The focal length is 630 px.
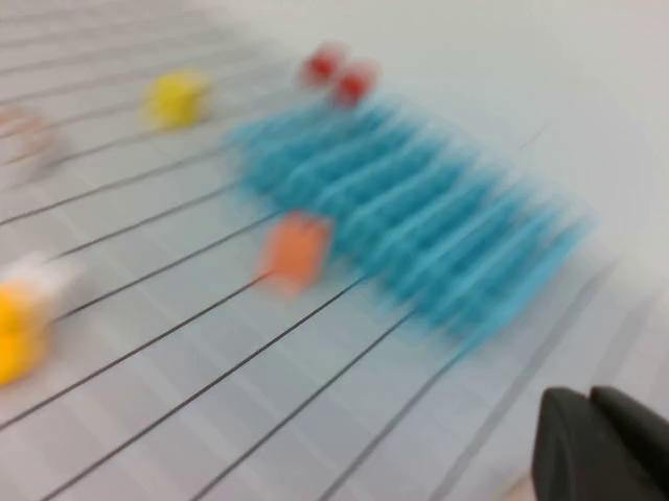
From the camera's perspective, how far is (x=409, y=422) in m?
0.40

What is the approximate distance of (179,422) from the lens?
35.2 centimetres

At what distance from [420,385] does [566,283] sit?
22.4 cm

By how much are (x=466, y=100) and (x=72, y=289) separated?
47.4 cm

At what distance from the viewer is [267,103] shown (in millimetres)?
698

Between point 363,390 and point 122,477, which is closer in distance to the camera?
point 122,477

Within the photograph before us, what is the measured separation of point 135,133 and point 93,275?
196 mm

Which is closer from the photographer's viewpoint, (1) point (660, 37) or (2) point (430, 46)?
(1) point (660, 37)

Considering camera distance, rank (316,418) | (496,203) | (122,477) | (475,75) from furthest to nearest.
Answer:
1. (475,75)
2. (496,203)
3. (316,418)
4. (122,477)

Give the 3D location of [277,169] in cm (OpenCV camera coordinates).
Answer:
(-4.1, -7.5, 53.5)

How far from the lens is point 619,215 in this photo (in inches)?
24.87

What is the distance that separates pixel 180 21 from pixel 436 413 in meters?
0.60

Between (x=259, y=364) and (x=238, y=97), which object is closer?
(x=259, y=364)

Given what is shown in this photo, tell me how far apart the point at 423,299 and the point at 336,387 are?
0.10m

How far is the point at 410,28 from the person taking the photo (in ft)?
2.33

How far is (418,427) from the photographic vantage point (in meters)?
0.40

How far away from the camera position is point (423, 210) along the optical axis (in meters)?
0.54

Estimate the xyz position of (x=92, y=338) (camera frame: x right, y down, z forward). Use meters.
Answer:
(-0.141, 0.049, 0.385)

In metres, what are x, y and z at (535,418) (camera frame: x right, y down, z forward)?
(0.144, 0.111, 0.438)

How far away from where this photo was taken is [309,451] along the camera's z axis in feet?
1.18

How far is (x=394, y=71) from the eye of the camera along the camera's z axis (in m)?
0.74

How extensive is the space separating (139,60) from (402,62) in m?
0.29

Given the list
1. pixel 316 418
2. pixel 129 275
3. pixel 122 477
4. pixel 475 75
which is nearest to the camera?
pixel 122 477
